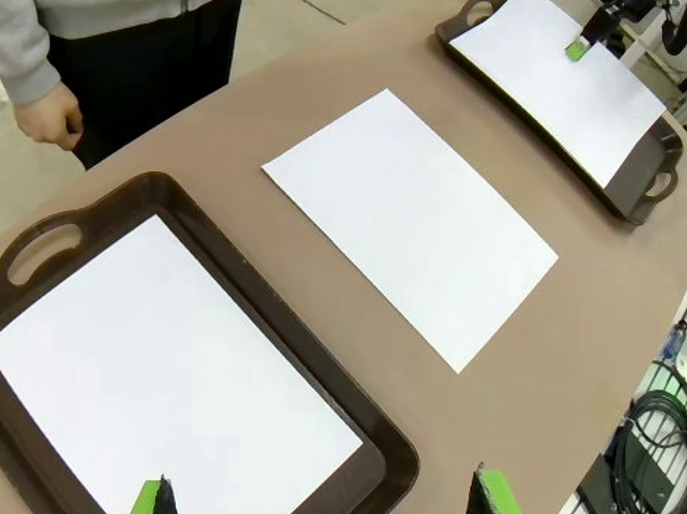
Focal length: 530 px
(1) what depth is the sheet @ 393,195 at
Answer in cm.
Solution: Estimated at 56.5cm.
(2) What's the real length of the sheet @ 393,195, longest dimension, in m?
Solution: Looks like 0.296m.
